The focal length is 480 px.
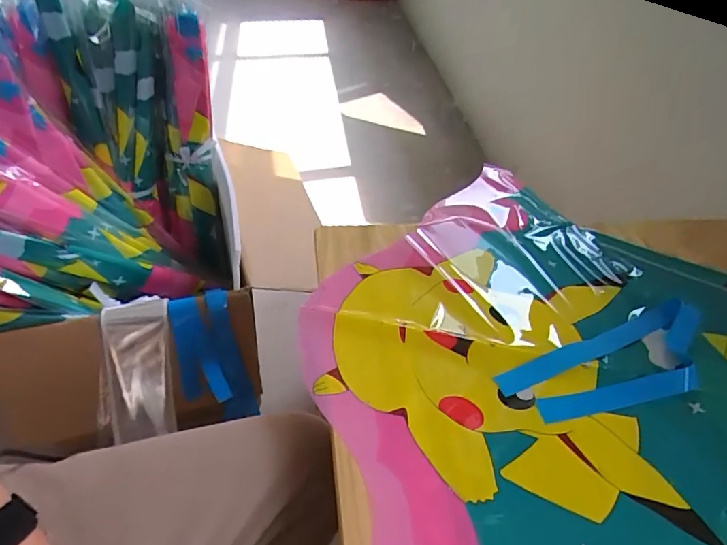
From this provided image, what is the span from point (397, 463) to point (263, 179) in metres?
0.800

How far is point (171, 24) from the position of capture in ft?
2.715

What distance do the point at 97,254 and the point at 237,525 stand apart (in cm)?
56.3

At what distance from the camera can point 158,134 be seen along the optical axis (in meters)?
0.958

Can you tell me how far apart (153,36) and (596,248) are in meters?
0.806

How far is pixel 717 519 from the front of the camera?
0.417 metres

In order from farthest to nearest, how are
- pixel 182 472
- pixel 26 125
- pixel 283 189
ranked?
pixel 283 189
pixel 26 125
pixel 182 472

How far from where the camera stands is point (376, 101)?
1.991m

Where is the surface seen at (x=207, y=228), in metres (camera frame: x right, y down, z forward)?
(-0.347, -0.098, 1.070)

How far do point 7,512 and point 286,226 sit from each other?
2.770ft

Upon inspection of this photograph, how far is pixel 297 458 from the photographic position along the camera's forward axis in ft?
1.579

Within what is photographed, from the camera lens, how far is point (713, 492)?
1.422 ft

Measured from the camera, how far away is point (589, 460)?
452mm

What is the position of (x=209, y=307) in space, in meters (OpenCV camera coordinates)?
(-0.246, 0.056, 0.764)

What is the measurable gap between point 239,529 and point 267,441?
0.089 m

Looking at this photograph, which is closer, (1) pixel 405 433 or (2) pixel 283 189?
(1) pixel 405 433

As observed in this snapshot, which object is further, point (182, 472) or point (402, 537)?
point (182, 472)

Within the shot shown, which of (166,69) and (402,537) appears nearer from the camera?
(402,537)

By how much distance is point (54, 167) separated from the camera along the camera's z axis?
77.2 centimetres

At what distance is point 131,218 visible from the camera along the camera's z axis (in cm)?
92.0

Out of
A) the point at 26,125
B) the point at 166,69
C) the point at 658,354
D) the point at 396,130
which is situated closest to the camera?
the point at 658,354

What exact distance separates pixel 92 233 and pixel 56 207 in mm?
68

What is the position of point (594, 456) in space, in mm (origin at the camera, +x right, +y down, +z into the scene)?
(219, 175, 456)
